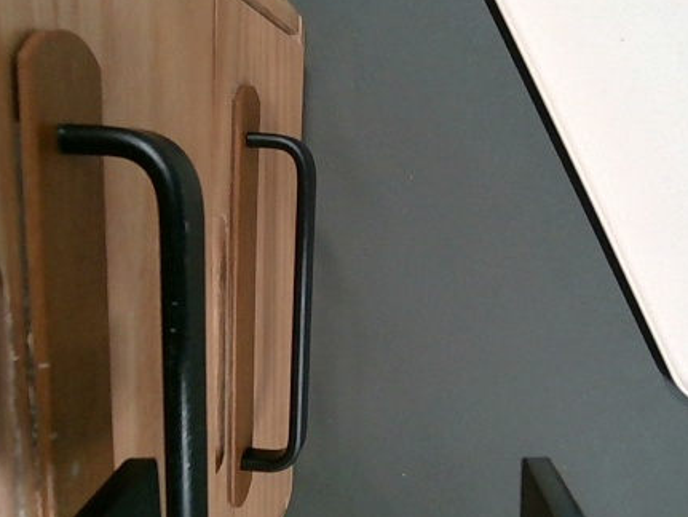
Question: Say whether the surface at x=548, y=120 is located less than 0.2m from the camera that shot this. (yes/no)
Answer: no

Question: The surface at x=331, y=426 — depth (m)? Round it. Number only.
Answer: 0.45

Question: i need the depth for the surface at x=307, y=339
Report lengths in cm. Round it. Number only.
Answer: 31

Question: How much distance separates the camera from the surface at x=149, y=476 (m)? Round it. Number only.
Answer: 0.14

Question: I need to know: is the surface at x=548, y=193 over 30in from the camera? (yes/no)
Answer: no

